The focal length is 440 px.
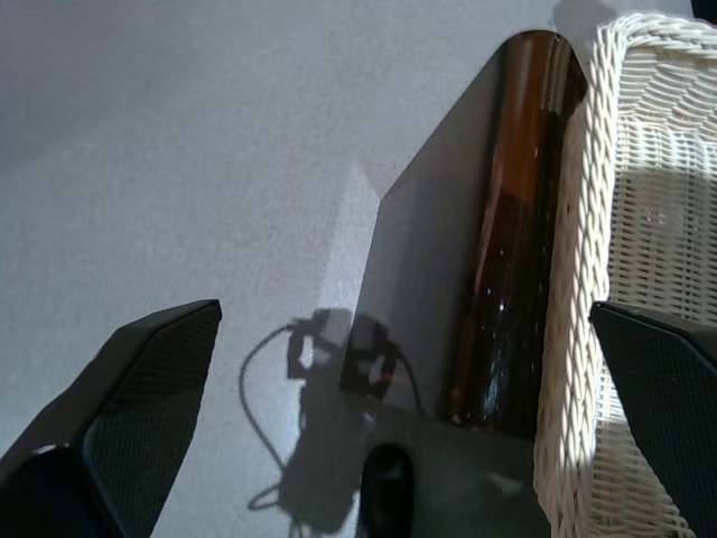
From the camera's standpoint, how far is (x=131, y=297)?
614 millimetres

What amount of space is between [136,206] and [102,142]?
0.121m

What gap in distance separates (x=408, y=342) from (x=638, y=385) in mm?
280

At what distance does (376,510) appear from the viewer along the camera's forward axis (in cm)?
54.6

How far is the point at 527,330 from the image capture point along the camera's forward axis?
25.2cm

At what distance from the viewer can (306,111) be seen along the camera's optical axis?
678 mm

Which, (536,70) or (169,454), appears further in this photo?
(536,70)

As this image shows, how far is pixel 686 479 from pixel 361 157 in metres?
0.623

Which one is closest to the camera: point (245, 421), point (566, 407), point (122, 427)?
point (122, 427)

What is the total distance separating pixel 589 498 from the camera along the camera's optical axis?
0.681ft

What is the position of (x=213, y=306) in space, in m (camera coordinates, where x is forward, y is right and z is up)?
(0.105, -0.034, -0.008)

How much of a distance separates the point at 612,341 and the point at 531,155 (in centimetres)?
20.4

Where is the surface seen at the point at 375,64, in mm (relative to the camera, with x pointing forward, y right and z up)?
(692, 33, 333)

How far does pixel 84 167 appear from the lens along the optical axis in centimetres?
65.6

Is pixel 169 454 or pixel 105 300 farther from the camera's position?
pixel 105 300

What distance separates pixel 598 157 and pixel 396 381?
0.229 m

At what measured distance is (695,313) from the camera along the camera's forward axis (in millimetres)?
289

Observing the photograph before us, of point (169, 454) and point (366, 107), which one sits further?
point (366, 107)

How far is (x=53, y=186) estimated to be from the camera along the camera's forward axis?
65.0 centimetres

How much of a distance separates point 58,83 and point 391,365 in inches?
27.09

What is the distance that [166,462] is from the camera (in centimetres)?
8.3

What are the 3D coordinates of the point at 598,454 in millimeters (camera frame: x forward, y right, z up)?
(264, 147, -109)

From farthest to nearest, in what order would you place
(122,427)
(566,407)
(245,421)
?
(245,421)
(566,407)
(122,427)
